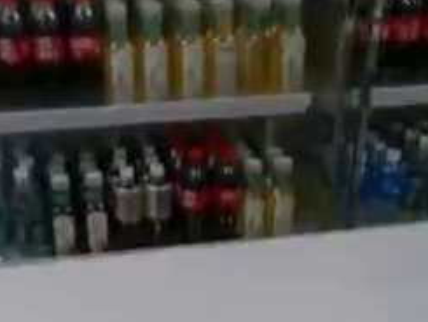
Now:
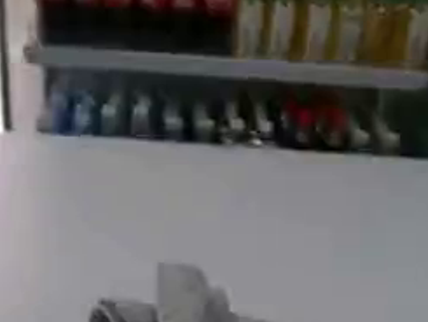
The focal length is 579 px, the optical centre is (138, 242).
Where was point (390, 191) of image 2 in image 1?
[292, 289]
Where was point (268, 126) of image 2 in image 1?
[159, 170]
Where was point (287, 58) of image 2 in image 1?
[166, 99]
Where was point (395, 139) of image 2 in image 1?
[288, 163]
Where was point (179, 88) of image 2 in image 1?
[61, 140]
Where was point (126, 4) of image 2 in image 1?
out of view
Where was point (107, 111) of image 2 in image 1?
out of view
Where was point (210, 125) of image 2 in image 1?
[99, 177]
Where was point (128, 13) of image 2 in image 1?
out of view
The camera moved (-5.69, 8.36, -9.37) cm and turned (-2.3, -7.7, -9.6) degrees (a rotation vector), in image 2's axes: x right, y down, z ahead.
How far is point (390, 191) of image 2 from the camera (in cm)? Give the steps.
Match in image 1: (292, 289)
Lens distortion: small
With the camera's turn undone = (292, 289) rotated by (2.3, 7.7, 9.6) degrees = (369, 300)
Parallax in y = 300 − 191 = 109 px
Pixels from centre = 300 − 242 = 58 px
Depth = (focal length × move down − pixels from centre × move ahead) ÷ parallax = (579 × 8.36 − 58 × (-9.37)) ÷ 109 = (4840.44 − (-543.46)) ÷ 109 = 5383.9 ÷ 109 = 49.4 cm
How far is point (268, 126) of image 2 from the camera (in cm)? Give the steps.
Match in image 1: (159, 170)
Lens distortion: small
With the camera's turn undone = (159, 170) rotated by (2.3, 7.7, 9.6) degrees = (252, 156)
Parallax in y = 156 − 126 = 30 px
Pixels from centre = 156 − 242 = -86 px
Depth = (focal length × move down − pixels from centre × move ahead) ÷ parallax = (579 × 8.36 − (-86) × (-9.37)) ÷ 30 = (4840.44 − 805.82) ÷ 30 = 4034.62 ÷ 30 = 134.5 cm
